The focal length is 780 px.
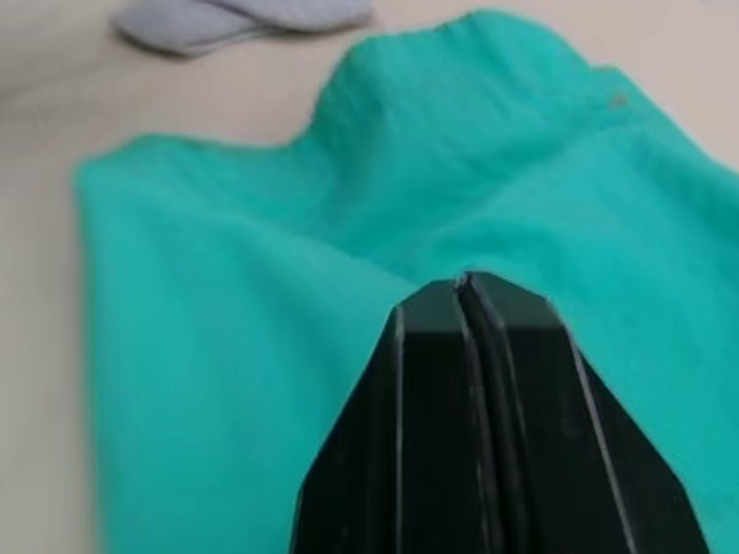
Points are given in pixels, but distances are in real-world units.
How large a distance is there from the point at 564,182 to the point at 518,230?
3.2cm

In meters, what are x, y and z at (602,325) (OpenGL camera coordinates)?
(0.061, -0.013, -0.203)

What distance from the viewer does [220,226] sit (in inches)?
8.53

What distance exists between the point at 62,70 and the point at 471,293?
0.329 m

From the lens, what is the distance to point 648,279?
0.705 feet

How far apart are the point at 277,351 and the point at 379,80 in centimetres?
11.3

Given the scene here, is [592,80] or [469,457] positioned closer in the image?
[469,457]

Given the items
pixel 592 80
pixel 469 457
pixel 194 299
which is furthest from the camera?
pixel 592 80

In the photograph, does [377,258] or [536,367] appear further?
[377,258]

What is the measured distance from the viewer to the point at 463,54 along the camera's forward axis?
277mm

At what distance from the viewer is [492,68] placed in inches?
10.81

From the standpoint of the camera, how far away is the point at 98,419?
186mm

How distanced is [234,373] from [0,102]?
0.724ft

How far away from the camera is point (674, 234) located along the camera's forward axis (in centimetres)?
22.9

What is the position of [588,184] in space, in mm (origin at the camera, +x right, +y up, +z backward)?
(69, 29, -243)

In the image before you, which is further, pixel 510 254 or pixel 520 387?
pixel 510 254

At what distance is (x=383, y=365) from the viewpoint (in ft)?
0.241

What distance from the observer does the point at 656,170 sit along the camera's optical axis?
24.9cm

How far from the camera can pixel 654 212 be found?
23.7 cm

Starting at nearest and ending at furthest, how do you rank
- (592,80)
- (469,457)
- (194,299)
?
1. (469,457)
2. (194,299)
3. (592,80)

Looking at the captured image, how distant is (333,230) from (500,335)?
15.7 cm

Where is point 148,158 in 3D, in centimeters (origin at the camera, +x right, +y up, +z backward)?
(-7.3, 3.9, -26.3)
